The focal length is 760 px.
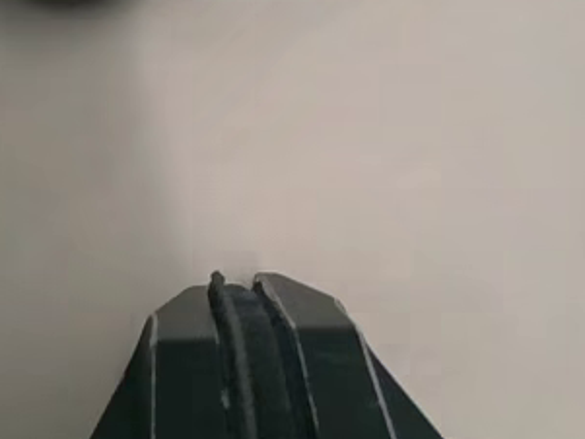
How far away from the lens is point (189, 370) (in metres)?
0.07

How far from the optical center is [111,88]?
109mm

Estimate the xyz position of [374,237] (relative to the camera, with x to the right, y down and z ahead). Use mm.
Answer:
(11, 2, 107)

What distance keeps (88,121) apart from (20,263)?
2.3 cm

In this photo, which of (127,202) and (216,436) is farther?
(127,202)

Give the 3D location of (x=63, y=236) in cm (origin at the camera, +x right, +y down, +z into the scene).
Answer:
(-3.1, 0.2, 10.0)

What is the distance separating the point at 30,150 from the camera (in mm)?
104

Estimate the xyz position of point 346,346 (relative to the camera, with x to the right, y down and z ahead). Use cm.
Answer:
(0.5, 1.2, 7.4)

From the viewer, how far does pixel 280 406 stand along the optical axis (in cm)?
6.7

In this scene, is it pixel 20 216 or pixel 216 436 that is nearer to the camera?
pixel 216 436

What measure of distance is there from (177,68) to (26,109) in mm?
23

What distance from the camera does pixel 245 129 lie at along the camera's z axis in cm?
11.0

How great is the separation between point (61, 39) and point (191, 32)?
0.064 feet

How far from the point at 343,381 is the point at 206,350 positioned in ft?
0.04

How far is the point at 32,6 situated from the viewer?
0.11 meters

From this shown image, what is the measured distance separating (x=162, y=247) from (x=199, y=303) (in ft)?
0.07

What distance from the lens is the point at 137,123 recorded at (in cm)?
10.8

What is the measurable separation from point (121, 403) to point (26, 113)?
5.3cm

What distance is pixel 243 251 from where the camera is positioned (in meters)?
0.10

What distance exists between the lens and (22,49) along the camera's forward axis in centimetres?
10.8
